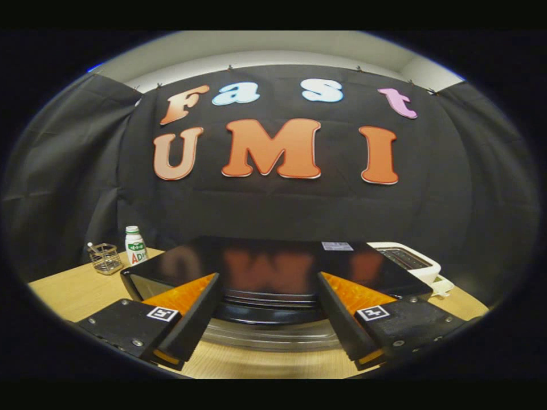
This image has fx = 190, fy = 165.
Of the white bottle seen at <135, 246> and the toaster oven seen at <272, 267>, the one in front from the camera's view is the toaster oven.
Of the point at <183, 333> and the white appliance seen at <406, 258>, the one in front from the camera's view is the point at <183, 333>.
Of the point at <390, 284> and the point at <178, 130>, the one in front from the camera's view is the point at <390, 284>.
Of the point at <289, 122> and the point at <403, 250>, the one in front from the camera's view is the point at <403, 250>.
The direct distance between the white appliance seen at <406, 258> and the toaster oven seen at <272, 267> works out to 12 in.
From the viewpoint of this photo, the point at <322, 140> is 26 in away.
